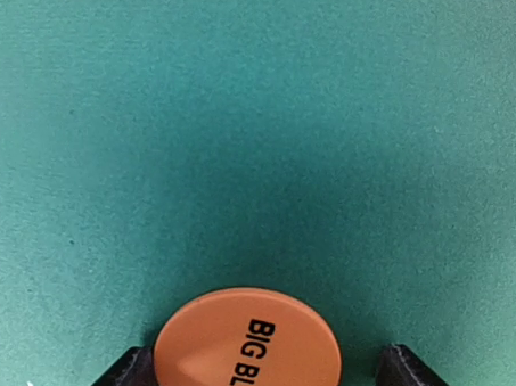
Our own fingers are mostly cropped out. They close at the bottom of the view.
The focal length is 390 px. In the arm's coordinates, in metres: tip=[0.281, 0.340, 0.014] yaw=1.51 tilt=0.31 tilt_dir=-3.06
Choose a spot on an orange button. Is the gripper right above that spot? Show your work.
Orange button: at (250, 364)
Going straight down, the gripper lands at: (268, 370)
Error right in the image ~ -0.004 m
Error up in the image ~ 0.005 m
Image right, in the arm's axes = (cos(yaw), sin(yaw)) = (cos(1.51), sin(1.51)) = (0.061, 0.998)
Image up, in the arm's axes = (-sin(yaw), cos(yaw)) = (-0.998, 0.061)
Move = error right * image right + error up * image up = -0.004 * (0.061, 0.998) + 0.005 * (-0.998, 0.061) = (-0.005, -0.004) m
New position = tip + move = (0.281, 0.340) + (-0.005, -0.004) = (0.276, 0.336) m
Length of the move = sqrt((-0.005)**2 + (-0.004)**2) = 0.006 m
Lined up (within 0.02 m)? 0.006 < 0.02, so yes
